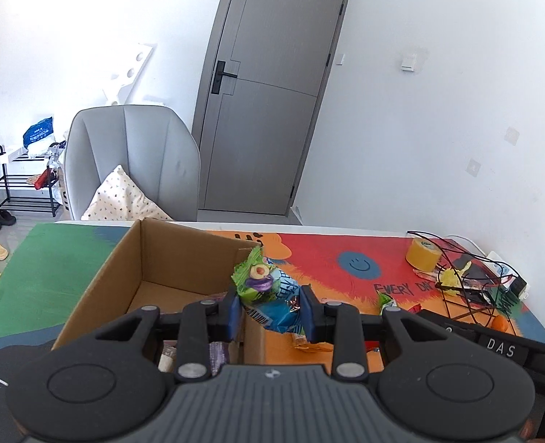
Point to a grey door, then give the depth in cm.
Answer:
(267, 93), 174.6 cm

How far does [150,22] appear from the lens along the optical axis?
4.113ft

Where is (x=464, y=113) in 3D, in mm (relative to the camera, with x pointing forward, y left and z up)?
(780, -736, 418)

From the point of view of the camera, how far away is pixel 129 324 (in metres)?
0.082

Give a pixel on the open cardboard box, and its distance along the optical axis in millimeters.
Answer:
[104, 274], 219 millimeters

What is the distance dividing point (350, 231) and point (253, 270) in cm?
53.4

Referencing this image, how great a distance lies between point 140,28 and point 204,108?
2.491ft

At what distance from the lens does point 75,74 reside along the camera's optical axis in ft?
4.083

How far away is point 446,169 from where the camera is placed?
34.89 inches

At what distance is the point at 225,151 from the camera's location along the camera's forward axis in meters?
1.881

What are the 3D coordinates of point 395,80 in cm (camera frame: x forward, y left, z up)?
(113.2, -62.5, 71.9)

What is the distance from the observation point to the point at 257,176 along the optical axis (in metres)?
2.052

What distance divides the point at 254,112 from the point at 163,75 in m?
0.686

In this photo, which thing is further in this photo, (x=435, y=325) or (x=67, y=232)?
(x=67, y=232)

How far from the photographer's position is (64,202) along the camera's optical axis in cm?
135.5

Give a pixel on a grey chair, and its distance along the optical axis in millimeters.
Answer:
[130,158], 781 millimeters

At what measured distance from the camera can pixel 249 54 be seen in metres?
1.565

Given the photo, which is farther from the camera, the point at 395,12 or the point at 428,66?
the point at 395,12

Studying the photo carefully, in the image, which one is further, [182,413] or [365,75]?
[365,75]

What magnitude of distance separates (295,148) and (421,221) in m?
1.238
